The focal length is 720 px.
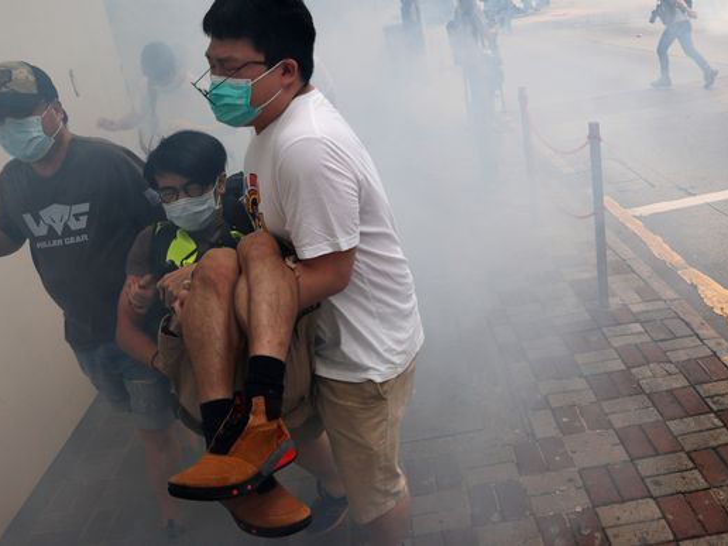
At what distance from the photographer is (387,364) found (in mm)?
2261

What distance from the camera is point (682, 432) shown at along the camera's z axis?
3.28 metres

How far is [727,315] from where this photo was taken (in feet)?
14.2

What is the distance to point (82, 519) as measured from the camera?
358 cm

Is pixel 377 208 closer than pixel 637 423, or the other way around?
pixel 377 208

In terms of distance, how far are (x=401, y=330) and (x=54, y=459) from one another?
261 cm

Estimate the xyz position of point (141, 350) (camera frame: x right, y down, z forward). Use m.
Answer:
(-0.87, 0.31, 2.88)

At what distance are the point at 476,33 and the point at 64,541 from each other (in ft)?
19.9

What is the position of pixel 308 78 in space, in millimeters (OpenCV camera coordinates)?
(-168, -589, 2183)

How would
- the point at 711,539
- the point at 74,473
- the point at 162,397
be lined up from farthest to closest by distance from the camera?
the point at 74,473 → the point at 162,397 → the point at 711,539

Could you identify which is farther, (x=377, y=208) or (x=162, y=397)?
(x=162, y=397)

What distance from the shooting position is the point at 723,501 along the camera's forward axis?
112 inches

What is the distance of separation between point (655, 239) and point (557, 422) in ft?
8.97

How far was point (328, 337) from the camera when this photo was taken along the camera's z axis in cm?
224

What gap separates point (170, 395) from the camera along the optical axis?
316 cm

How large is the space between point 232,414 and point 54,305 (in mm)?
2489

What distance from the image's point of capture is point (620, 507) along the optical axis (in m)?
2.94

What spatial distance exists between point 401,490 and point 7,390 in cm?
218

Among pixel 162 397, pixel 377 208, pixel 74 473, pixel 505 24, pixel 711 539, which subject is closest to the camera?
pixel 377 208

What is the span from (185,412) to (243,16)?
1265 mm

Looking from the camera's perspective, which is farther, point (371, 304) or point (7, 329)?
point (7, 329)

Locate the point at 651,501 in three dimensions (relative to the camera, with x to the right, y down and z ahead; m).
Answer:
(1.20, 0.95, 2.92)

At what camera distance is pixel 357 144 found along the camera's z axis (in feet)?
6.87
